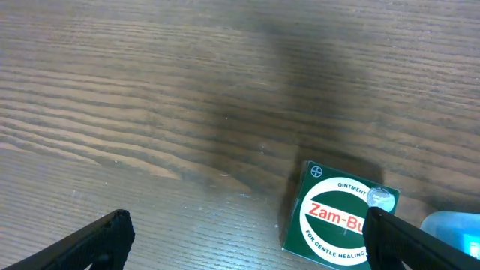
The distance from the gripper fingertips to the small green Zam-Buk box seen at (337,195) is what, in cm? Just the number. 9.6
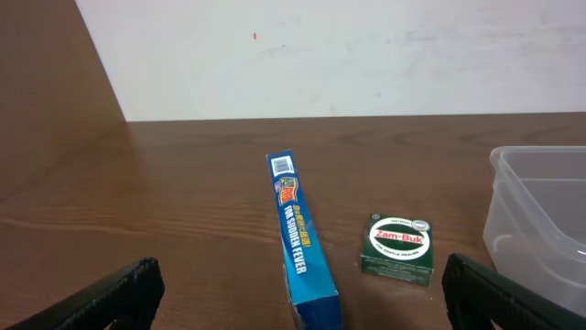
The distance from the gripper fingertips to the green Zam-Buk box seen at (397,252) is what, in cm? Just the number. 20.4
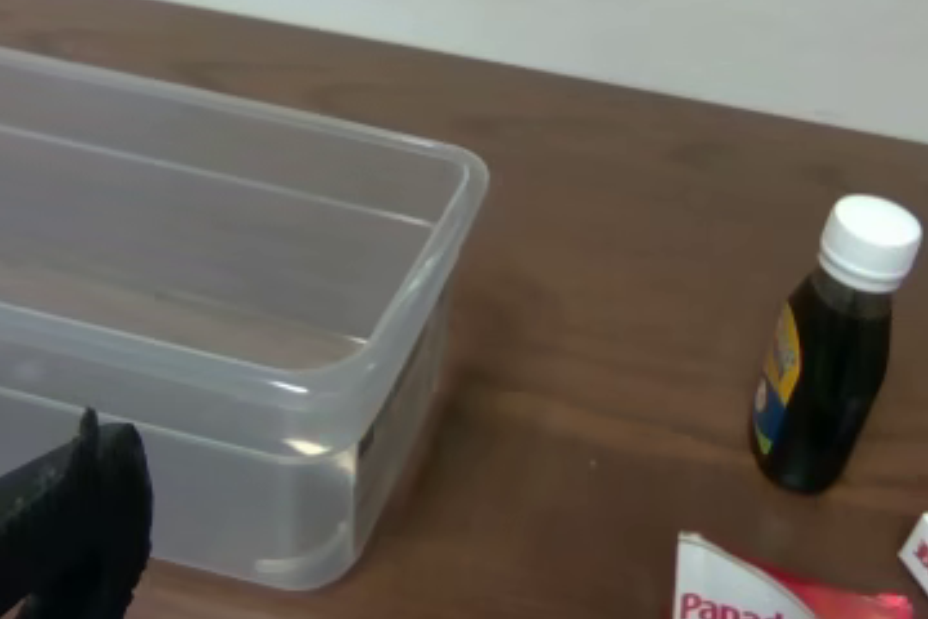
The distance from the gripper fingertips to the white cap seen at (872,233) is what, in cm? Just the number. 20.4
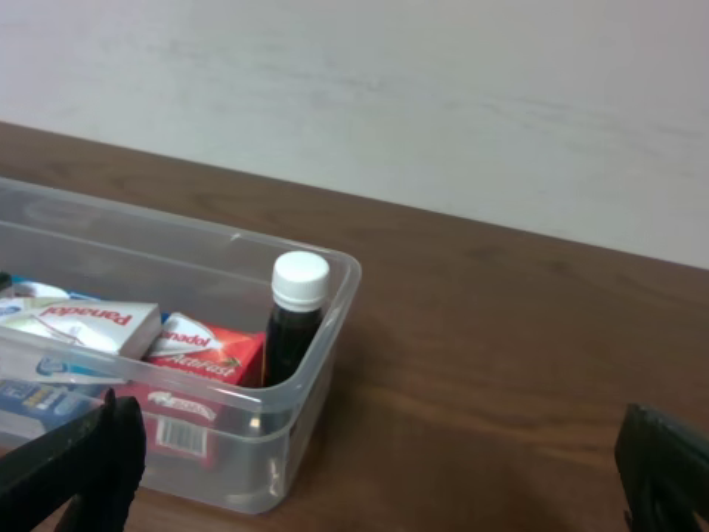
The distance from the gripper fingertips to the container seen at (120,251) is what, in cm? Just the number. 30.9
